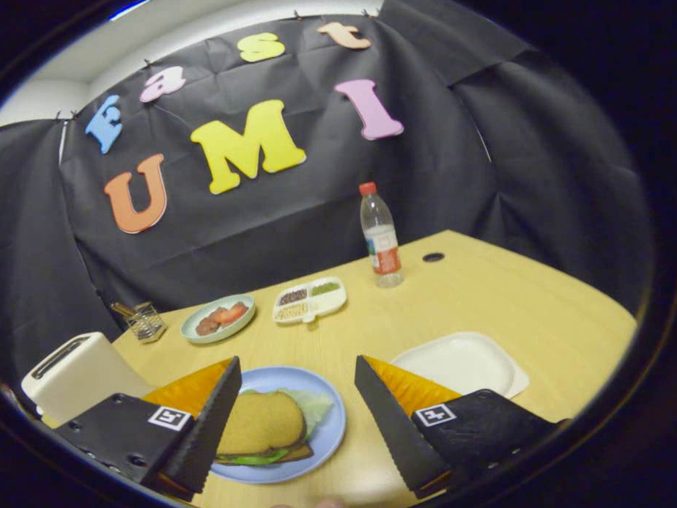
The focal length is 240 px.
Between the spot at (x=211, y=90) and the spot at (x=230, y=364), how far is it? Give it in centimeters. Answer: 104.3
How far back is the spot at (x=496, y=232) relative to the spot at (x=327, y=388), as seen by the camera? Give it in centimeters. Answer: 65.5
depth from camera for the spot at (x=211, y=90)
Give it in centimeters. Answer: 60.1
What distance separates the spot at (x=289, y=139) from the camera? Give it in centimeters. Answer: 71.8
